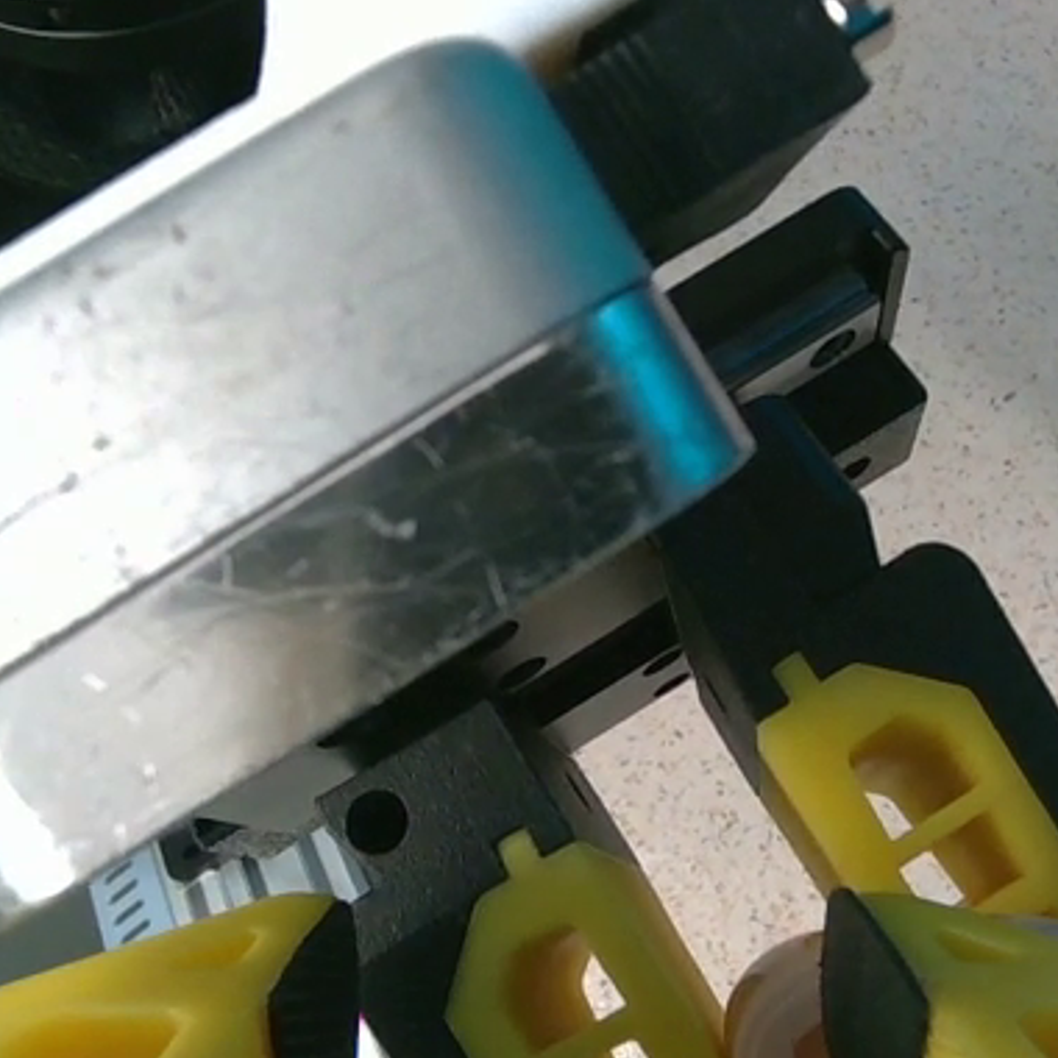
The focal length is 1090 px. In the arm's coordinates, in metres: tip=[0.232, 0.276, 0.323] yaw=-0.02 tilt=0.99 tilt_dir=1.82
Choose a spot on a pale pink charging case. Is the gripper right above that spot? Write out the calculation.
Pale pink charging case: at (775, 1045)
Where the gripper would land: (591, 945)
Offset right in the picture: about 0.011 m
Offset up in the picture: about -0.008 m
Picture right, in the arm's axes = (cos(yaw), sin(yaw)) = (cos(-0.02), sin(-0.02)) = (1.000, -0.020)
Picture up, in the arm's axes = (-sin(yaw), cos(yaw)) = (0.020, 1.000)
Move = offset right * picture right + offset up * picture up = 0.011 * (1.000, -0.020) + (-0.008) * (0.020, 1.000) = (0.011, -0.008) m
Target = tip + move = (0.232, 0.276) + (0.011, -0.008) = (0.243, 0.268) m
Distance to move = sqrt(0.011^2 + (-0.008)^2) = 0.014 m
Lined up (within 0.02 m)? 0.014 < 0.02, so yes
